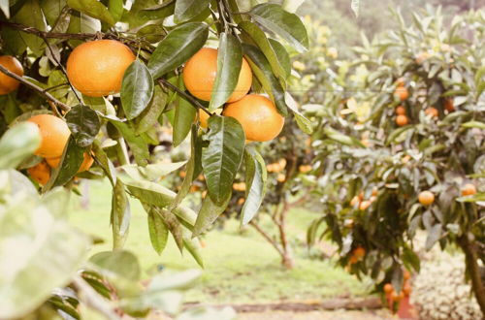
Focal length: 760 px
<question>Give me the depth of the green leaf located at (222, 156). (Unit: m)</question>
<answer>0.757 m</answer>
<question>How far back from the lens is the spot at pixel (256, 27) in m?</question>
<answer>0.779 m</answer>
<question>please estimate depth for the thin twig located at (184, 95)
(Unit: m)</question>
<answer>0.813 m</answer>
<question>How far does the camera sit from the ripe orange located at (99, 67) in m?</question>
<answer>0.776 m</answer>
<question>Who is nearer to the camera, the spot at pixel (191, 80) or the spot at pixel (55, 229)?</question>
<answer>The spot at pixel (55, 229)</answer>
